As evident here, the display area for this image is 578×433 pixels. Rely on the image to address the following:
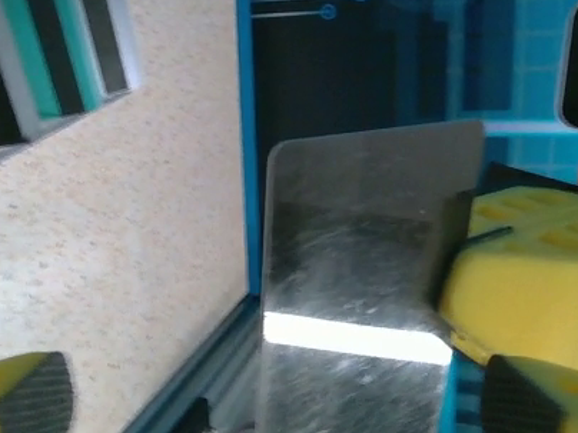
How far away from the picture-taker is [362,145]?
0.320 feet

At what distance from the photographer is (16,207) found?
30.6 centimetres

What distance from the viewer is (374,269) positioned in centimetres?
10.9

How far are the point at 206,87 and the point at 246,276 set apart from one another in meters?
0.246

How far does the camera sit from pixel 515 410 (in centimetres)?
8.4

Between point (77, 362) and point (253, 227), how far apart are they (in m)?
0.352

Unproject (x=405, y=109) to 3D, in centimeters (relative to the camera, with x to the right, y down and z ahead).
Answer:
(13.7, -12.7, 65.4)

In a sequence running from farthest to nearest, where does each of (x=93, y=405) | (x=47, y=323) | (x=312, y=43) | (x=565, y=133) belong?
(x=312, y=43), (x=565, y=133), (x=93, y=405), (x=47, y=323)

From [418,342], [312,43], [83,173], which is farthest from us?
[312,43]

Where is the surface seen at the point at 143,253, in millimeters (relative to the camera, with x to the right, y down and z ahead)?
(-116, 29, 444)

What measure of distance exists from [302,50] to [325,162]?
0.602m

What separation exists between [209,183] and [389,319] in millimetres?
462

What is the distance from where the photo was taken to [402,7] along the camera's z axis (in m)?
0.626

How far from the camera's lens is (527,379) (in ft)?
0.265

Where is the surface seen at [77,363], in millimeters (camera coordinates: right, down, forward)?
(-140, 97, 370)

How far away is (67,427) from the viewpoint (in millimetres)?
95

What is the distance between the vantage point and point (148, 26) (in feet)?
1.402

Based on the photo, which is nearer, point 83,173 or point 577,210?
point 577,210

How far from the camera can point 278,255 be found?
3.90 inches

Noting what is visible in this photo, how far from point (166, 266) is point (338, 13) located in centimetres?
36.6

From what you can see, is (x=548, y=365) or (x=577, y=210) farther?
(x=577, y=210)

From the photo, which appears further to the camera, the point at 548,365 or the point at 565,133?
the point at 565,133
